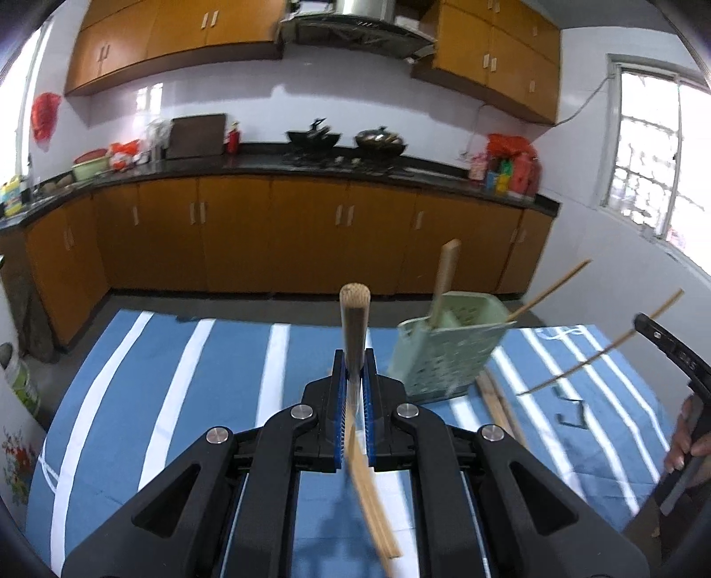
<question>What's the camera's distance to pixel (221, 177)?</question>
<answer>1.13m</answer>
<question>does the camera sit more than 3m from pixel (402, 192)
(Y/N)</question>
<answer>N</answer>
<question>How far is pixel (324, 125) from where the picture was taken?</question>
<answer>1.58m</answer>
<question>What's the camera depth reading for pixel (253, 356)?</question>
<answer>0.38m</answer>
